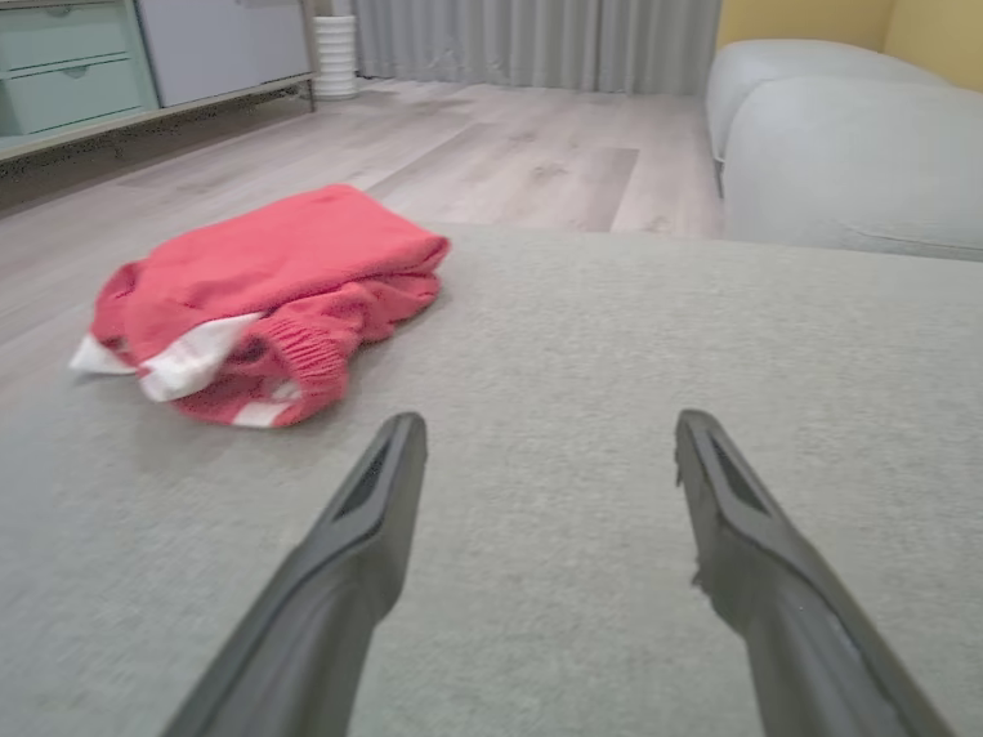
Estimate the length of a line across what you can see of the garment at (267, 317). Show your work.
Actual span ≈ 16.8 cm
Edge pixels: (112, 373), (443, 256)
Span in the image = sqrt((443 - 112)^2 + (373 - 256)^2) = 351 px
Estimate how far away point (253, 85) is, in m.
2.29
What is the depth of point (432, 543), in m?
0.20
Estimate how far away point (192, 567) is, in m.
0.20
